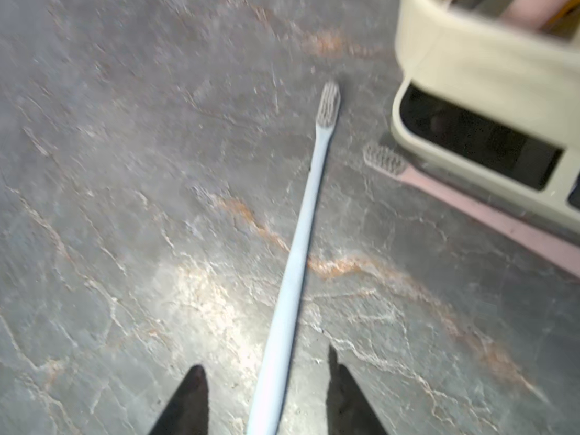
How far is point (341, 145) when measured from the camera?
186 millimetres

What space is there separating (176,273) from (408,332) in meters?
0.130

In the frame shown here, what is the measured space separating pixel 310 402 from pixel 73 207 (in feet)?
0.622

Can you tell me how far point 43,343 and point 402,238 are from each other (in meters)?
0.241

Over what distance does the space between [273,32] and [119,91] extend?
11.0cm

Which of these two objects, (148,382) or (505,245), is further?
(148,382)

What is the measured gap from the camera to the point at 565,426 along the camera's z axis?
162 millimetres

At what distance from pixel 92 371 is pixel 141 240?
85mm

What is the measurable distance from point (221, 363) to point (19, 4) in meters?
0.294

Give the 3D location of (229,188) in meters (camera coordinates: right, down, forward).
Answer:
(-0.036, -0.017, 0.202)

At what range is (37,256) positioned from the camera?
0.238 meters

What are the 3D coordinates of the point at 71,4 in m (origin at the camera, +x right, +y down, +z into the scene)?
(-0.161, -0.146, 0.236)

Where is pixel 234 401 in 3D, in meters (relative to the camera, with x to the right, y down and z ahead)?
(-0.031, 0.093, 0.199)

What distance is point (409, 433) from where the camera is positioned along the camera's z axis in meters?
0.177

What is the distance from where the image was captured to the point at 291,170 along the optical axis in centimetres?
19.3

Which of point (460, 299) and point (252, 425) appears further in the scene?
point (252, 425)

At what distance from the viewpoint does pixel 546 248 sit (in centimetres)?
15.9

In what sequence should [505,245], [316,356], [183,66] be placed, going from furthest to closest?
[183,66] → [316,356] → [505,245]

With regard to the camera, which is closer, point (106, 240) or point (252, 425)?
point (252, 425)

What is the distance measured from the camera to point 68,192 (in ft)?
0.763

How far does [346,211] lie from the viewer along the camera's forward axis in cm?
18.5

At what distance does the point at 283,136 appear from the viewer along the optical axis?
19.4 centimetres

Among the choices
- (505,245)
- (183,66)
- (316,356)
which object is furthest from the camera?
(183,66)
